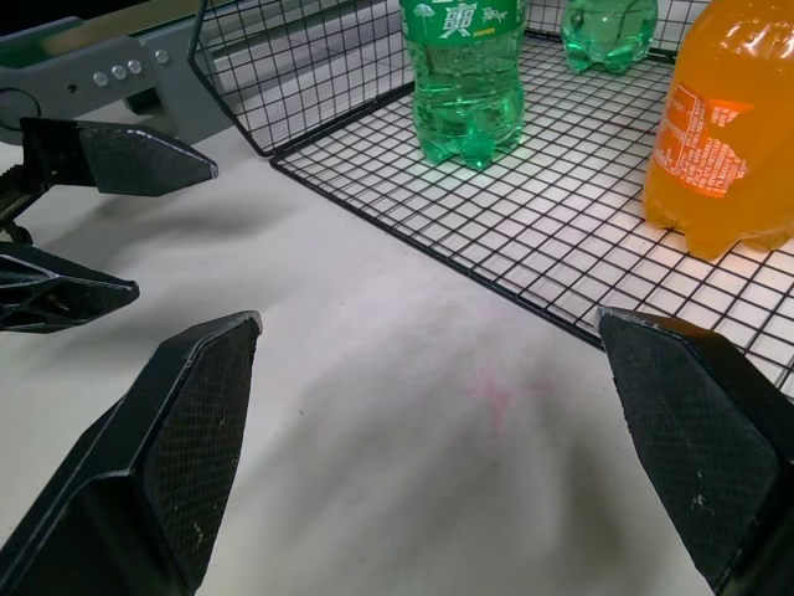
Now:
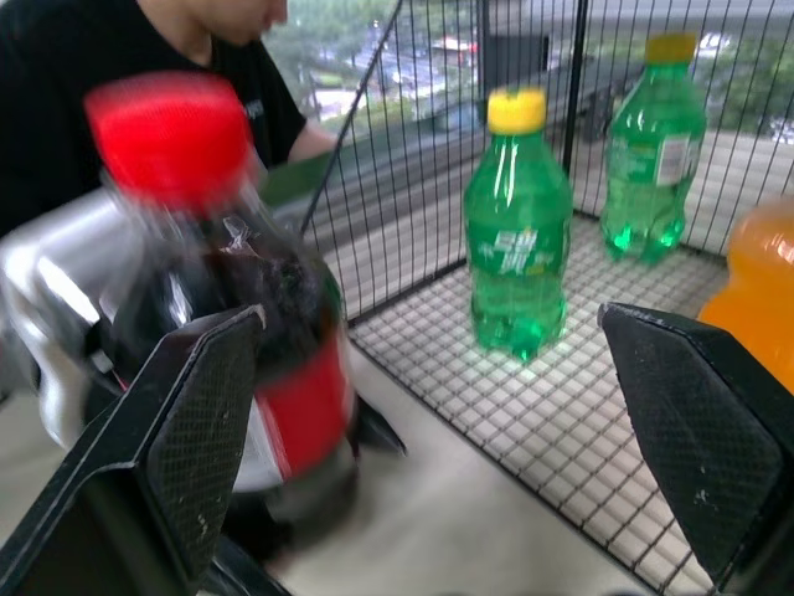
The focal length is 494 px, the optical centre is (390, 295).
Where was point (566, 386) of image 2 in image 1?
[528, 186]
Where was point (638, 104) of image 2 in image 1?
out of view
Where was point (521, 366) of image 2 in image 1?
[476, 173]
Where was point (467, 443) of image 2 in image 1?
[412, 245]
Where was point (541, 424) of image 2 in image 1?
[500, 221]
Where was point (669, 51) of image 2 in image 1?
out of view
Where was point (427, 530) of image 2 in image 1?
[369, 331]
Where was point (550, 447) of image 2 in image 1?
[510, 242]
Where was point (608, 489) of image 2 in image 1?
[579, 272]
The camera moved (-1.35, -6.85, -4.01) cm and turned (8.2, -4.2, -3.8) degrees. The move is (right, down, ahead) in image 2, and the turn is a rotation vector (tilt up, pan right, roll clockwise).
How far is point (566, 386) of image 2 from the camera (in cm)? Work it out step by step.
Same point in image 1: (528, 186)
Lens distortion: small
Without the rotation = (528, 186) rotated by (-8.2, 4.2, 3.8) degrees = (569, 267)
Parallax in y = 267 - 386 = -119 px
Pixels from centre = 267 - 295 = -28 px
Depth = (focal length × move down - pixels from centre × move ahead) / parallax = (494 × (-6.85) - (-28) × (-4.01)) / (-119) = (-3383.9 - 112.28) / (-119) = -3496.18 / (-119) = 29.4 cm
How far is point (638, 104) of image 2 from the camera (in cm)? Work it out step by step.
Same point in image 1: out of view, so can't triangulate
Depth ≈ 32.9 cm
